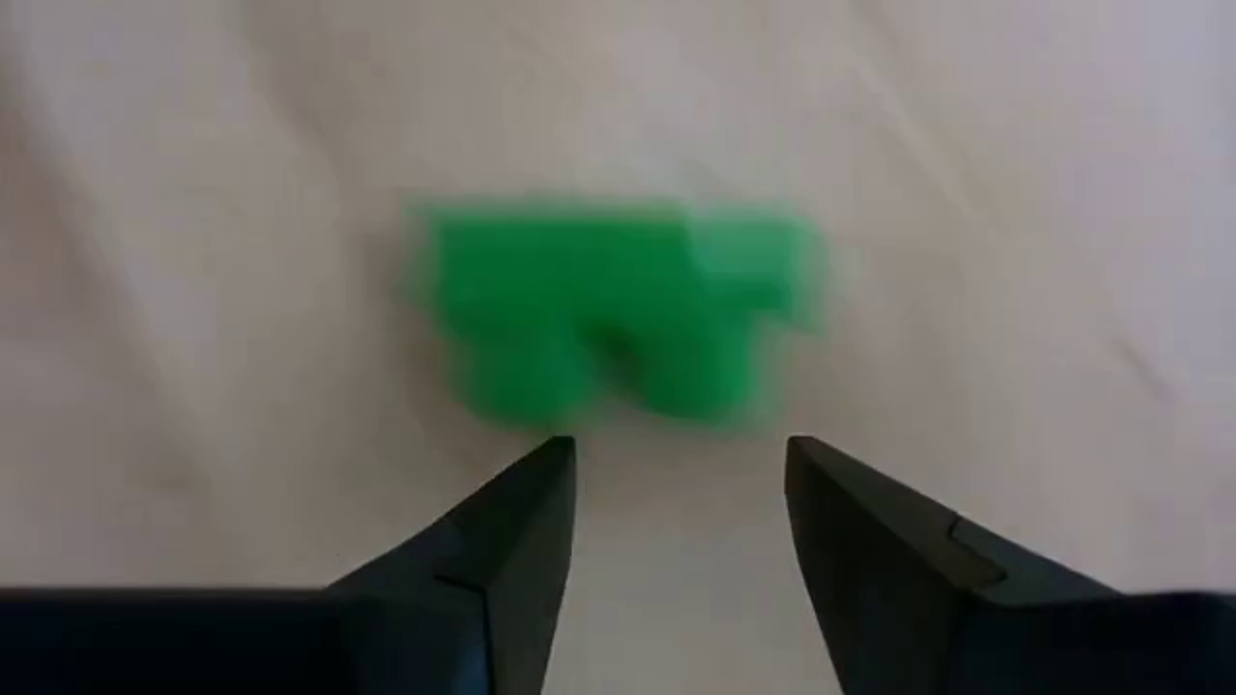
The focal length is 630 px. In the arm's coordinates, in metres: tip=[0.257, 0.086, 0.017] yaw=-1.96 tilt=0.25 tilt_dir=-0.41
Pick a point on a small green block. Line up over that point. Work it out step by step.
Small green block: at (615, 311)
Going straight down, the gripper lands at: (670, 425)
Offset right in the picture ≈ -0.012 m
Offset up in the picture ≈ 0.026 m
Picture right, in the arm's axes = (cos(yaw), sin(yaw)) = (cos(-1.96), sin(-1.96)) = (-0.379, -0.925)
Picture up, in the arm's axes = (-sin(yaw), cos(yaw)) = (0.925, -0.379)
Move = offset right × picture right + offset up × picture up = -0.012 × (-0.379, -0.925) + 0.026 × (0.925, -0.379) = (0.029, 0.001) m
Goal = tip + move = (0.257, 0.086) + (0.029, 0.001) = (0.286, 0.087) m
Distance to move = √(0.029² + 0.001²) = 0.029 m
Lined up before moving (within 0.02 m)? 0.029 ≥ 0.02, so no
